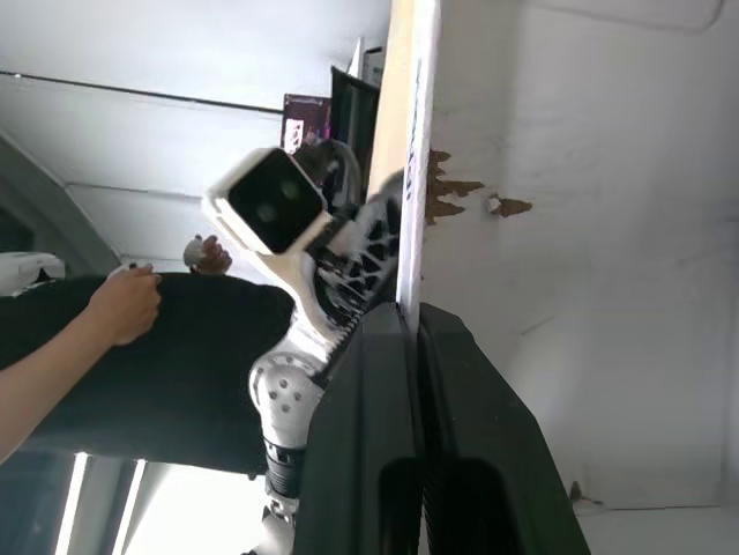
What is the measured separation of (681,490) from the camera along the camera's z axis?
0.542 ft

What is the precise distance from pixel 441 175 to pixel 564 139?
0.046 metres

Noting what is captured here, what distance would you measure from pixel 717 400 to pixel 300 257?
17.2cm

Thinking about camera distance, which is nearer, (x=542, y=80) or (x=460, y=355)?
(x=460, y=355)

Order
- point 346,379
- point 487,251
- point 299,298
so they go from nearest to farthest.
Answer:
point 346,379 → point 487,251 → point 299,298

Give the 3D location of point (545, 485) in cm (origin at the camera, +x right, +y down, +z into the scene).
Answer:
(2.3, 2.6, 5.7)

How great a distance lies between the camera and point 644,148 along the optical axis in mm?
162

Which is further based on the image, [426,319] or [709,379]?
[709,379]

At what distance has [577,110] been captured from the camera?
0.516ft

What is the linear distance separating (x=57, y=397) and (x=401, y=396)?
820mm

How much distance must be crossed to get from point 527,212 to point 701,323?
79 mm

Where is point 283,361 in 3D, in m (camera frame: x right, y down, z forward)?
(-0.052, 0.055, 0.295)

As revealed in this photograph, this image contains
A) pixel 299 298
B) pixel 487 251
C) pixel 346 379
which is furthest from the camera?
pixel 299 298

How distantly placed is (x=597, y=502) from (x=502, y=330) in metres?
0.073

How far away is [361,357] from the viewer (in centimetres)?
7.3

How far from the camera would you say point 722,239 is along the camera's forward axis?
16.6 cm

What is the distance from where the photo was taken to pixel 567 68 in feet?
0.511

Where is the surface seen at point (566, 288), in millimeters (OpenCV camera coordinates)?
(70, 4, 157)

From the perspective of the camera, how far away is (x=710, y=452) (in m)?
0.165

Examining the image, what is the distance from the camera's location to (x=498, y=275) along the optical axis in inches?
6.06

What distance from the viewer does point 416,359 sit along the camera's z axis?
0.258 ft

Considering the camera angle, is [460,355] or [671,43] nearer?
[460,355]

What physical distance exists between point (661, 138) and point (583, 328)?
74 millimetres
